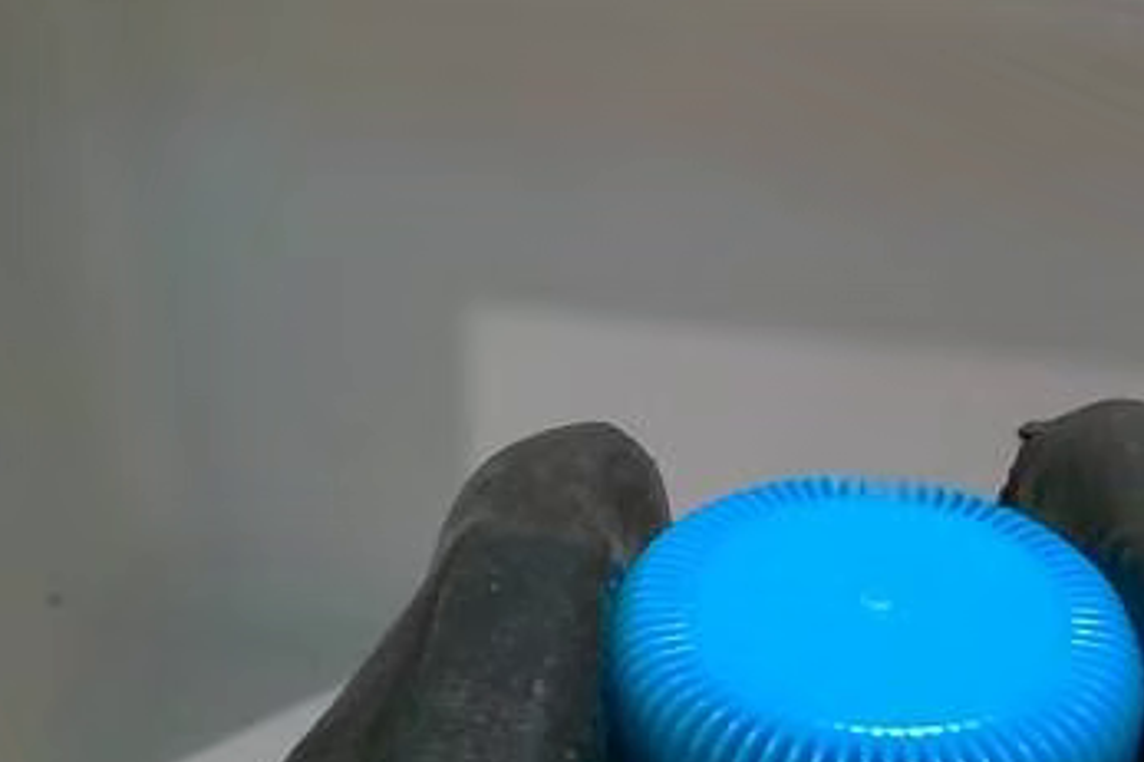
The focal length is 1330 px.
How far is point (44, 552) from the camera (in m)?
0.28
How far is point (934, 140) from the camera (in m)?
0.26
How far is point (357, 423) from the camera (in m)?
0.31
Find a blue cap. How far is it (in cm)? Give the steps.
Pixel: (878, 694)
Edges: (618, 750), (1135, 750)
Span in pixels = 1135 - 618 = 517 px
Real span ≈ 2.7 cm
Distance from the camera = focal length · real span / span in pixels = 1330 · 2.7 / 517 = 6.9 cm
